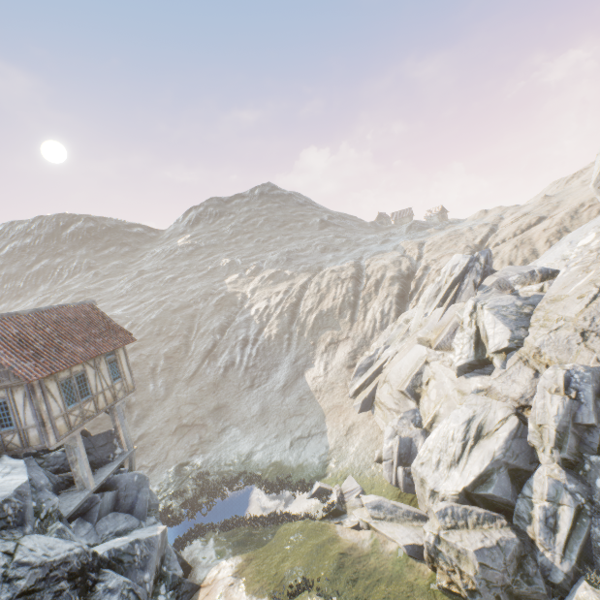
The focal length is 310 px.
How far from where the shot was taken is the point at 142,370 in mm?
40682

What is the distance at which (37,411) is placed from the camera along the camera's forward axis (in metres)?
13.1

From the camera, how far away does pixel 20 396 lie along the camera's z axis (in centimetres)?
1311

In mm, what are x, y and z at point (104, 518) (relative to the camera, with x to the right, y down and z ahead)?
(-9505, 10588, 15076)

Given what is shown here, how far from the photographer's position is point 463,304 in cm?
2430

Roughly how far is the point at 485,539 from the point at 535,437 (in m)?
4.85

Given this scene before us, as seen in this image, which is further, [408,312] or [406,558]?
[408,312]

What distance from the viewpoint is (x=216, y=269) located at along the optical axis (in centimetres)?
7354

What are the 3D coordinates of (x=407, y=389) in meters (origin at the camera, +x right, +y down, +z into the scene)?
(8.16, 6.78, 23.64)

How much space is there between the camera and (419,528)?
50.9 ft

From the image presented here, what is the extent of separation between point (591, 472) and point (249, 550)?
16.2 meters

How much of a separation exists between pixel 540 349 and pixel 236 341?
1361 inches

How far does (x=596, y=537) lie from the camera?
10918 mm

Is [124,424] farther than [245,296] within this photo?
No

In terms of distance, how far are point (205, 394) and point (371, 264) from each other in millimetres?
32779

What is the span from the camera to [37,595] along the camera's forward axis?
7857mm

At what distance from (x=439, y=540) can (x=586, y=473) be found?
6.23m

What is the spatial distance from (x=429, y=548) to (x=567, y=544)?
15.7ft

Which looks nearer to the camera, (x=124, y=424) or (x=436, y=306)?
(x=124, y=424)

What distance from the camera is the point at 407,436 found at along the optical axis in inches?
798

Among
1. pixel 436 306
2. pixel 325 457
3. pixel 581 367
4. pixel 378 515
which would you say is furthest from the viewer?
pixel 436 306

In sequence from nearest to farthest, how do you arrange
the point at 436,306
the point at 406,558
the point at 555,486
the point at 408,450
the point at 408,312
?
1. the point at 555,486
2. the point at 406,558
3. the point at 408,450
4. the point at 436,306
5. the point at 408,312

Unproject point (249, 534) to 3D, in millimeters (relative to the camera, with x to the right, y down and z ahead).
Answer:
(-2943, 13669, 18148)
